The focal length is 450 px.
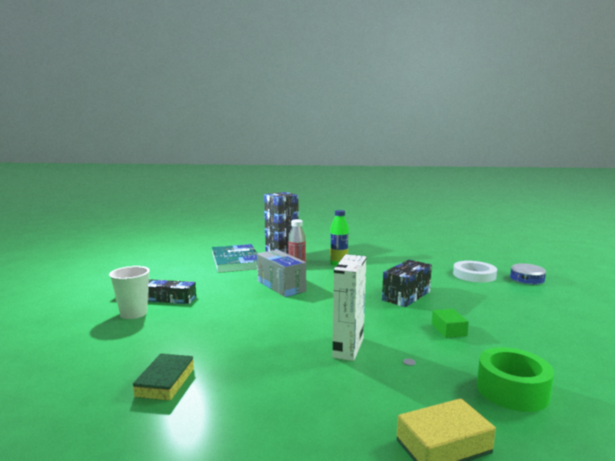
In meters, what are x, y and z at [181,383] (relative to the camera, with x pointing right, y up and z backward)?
(-0.204, -0.248, -0.734)

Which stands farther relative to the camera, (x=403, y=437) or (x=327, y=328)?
(x=327, y=328)

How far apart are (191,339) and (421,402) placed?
17.82 inches

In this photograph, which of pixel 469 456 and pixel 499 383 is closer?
pixel 469 456

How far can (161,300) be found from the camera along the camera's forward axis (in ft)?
3.507

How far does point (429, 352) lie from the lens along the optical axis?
0.843 metres

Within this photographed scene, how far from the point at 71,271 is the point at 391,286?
0.898 m

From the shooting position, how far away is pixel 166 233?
5.633 feet

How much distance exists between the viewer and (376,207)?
2.233m

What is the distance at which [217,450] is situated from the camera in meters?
0.593

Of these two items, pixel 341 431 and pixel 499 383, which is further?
pixel 499 383

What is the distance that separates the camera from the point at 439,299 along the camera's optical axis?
3.582 ft

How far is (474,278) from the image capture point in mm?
1206

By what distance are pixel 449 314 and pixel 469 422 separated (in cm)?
35.9

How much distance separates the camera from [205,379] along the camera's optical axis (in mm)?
755

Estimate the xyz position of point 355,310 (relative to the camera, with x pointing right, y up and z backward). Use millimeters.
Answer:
(84, -140, -790)

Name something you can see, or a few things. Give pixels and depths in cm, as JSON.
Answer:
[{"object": "cup", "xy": [131, 290], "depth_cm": 95.9}, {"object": "bottle", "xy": [339, 238], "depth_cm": 131.4}, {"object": "box", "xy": [406, 283], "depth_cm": 103.0}]

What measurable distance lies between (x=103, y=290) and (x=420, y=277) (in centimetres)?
78.8
